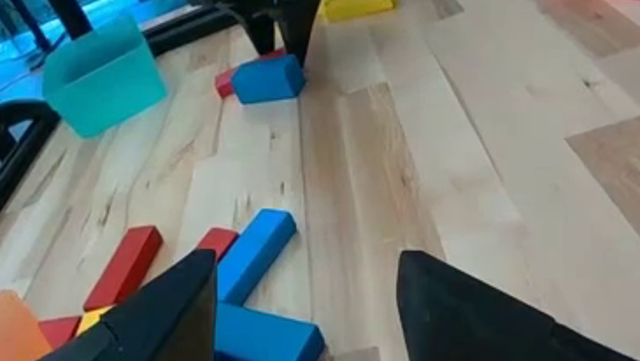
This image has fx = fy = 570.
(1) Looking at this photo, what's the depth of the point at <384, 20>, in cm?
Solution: The depth is 59.1 cm.
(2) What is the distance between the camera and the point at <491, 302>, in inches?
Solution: Approximately 3.3 in.
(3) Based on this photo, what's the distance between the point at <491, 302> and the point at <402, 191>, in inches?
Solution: Estimated: 11.1 in.
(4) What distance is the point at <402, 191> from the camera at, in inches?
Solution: It's roughly 14.4 in from the lens.
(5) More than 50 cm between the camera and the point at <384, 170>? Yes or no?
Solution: No
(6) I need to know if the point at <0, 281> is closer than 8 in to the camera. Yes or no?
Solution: No
